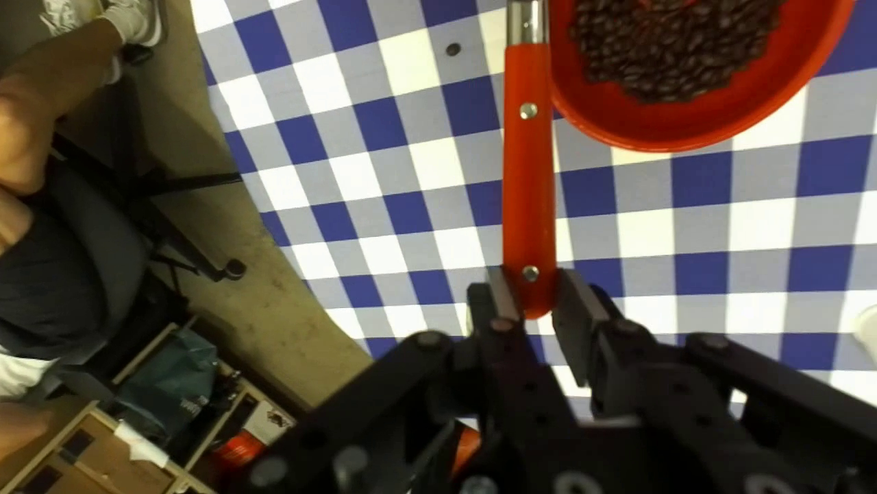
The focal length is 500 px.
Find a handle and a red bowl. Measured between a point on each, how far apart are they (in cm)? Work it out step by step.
Handle: at (528, 172), depth ≈ 16.5 cm
Red bowl: at (662, 127), depth ≈ 33.5 cm
Difference in the image plane ≈ 13.2 cm
Depth difference = 33.5 - 16.5 = 17.0 cm
Total distance = sqrt(difference in the image plane^2 + depth difference^2) = sqrt(13.2^2 + 17.0^2) = 21.5 cm
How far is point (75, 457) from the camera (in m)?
1.39
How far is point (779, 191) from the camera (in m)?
0.37
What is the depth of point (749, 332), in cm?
43.7
